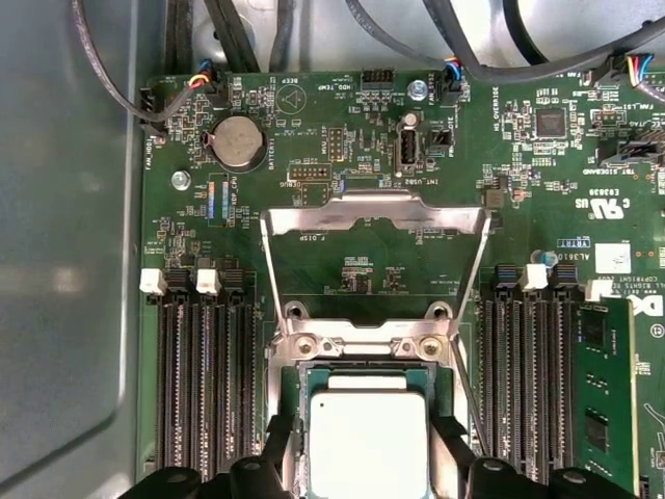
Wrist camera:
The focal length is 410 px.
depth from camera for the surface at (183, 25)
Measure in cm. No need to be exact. approximately 18 cm
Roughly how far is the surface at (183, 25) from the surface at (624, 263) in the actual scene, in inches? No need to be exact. approximately 8 in
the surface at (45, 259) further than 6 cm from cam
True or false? true
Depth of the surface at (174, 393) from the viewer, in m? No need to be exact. approximately 0.16 m
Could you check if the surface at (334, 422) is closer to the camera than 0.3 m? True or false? true
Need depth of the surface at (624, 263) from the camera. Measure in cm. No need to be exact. approximately 15 cm
